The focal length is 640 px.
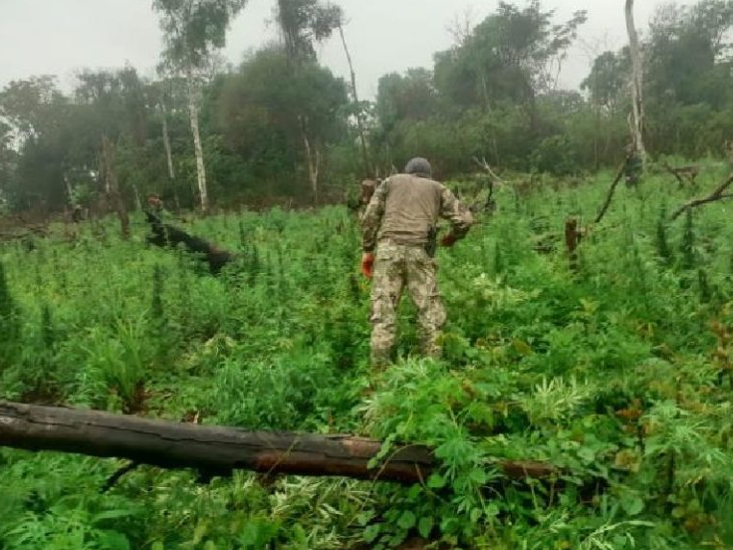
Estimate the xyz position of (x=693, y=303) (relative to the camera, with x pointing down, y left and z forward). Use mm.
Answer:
(250, -2879, 5617)

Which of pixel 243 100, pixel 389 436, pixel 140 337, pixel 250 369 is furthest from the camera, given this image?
pixel 243 100

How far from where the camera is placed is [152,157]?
114 feet

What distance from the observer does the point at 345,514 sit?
3.87 metres

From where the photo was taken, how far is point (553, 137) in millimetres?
28925

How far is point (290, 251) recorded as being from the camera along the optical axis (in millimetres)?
10382

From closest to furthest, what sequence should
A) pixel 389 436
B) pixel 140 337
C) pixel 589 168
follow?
pixel 389 436 → pixel 140 337 → pixel 589 168

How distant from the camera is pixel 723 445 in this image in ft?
12.0

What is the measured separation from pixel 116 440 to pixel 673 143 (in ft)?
88.9

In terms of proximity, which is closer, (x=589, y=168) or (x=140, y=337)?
(x=140, y=337)

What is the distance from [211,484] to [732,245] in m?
5.41

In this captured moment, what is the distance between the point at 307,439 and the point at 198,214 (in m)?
20.1

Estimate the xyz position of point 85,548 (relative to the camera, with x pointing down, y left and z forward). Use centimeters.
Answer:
(124, 127, 287)

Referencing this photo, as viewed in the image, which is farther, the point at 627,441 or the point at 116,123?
the point at 116,123

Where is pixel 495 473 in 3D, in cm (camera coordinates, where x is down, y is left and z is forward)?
(110, -72, 354)

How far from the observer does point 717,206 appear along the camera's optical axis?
31.8 feet

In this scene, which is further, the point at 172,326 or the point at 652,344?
the point at 172,326

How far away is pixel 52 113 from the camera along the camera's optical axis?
39814mm

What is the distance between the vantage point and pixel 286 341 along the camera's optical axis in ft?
18.9

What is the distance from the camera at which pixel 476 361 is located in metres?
5.20

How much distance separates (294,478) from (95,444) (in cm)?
132

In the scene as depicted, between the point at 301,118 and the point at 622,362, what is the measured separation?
2870cm

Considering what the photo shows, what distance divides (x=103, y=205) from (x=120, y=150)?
8930 millimetres
